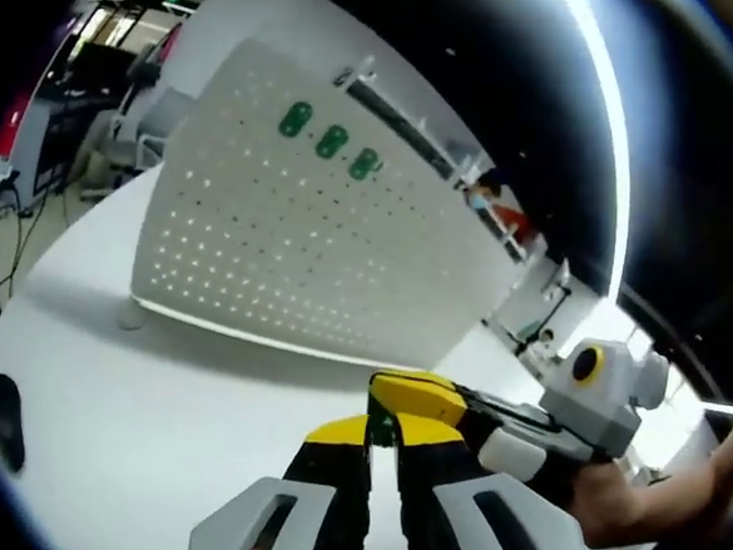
What's the camera depth reading for the spot at 288,455? Use cm.

I'd estimate 26.2 centimeters.

Measured from the camera, is the spot at 237,227 farther than the spot at 273,267? True or false?

False

Depth reading at the spot at 405,397? Use cm.

Roughly 11.5 centimeters.

Compute the depth of the spot at 173,174 in camera coordinates. Use cm.

22.9 centimeters, roughly.

Compute the norm of the vector from the spot at 325,172 to the spot at 288,455. Use cm.

I get 34.9 centimeters.

Depth estimate for the spot at 325,172, please. Use cm.

I'd estimate 30.5 centimeters.

